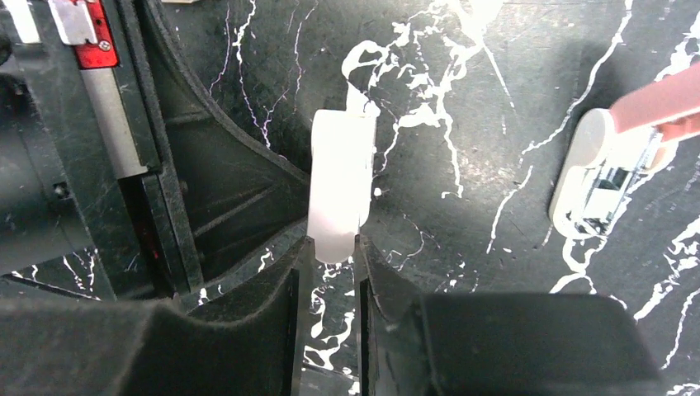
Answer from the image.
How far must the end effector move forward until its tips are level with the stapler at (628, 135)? 0.024 m
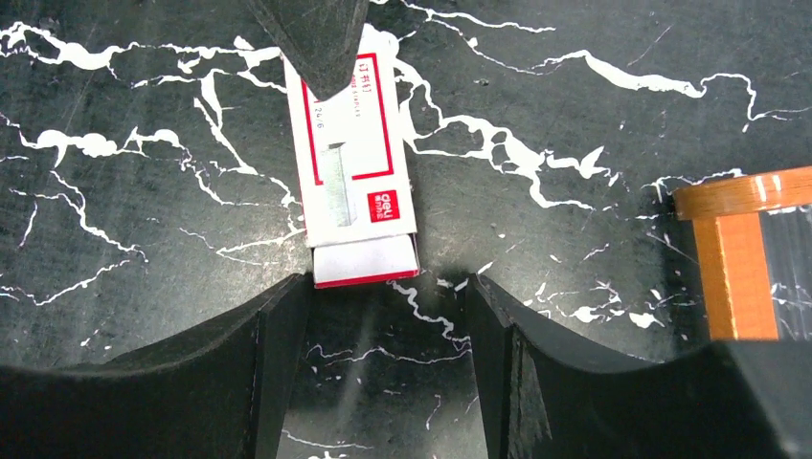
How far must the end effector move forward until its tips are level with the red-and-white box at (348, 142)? 0.031 m
